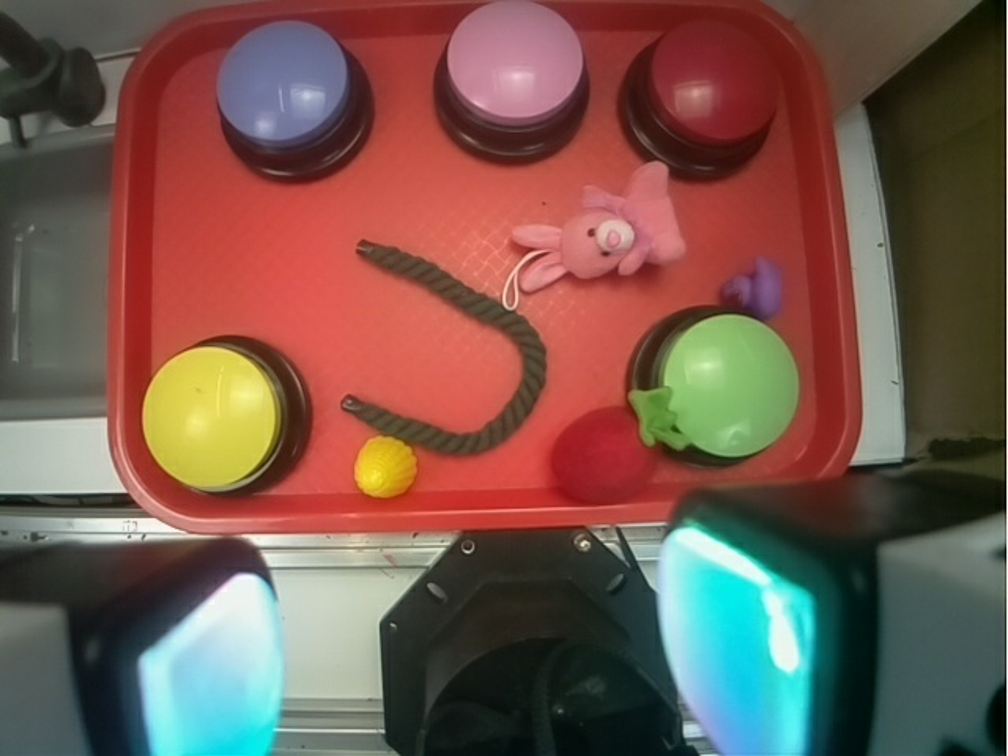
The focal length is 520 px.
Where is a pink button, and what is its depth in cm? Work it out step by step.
Position in the image: (512, 71)
Opposite edges: (446, 64), (583, 64)
Size in pixels = 583 - 446 = 137 px
True size ≈ 7.1 cm
Depth = focal length · true size / size in pixels = 520 · 7.1 / 137 = 26.9 cm
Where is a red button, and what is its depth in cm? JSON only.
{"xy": [703, 88], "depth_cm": 26.2}
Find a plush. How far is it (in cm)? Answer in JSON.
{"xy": [607, 237], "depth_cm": 25.4}
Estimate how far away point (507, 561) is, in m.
0.27
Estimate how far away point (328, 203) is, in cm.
29.0
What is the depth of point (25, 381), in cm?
28.6
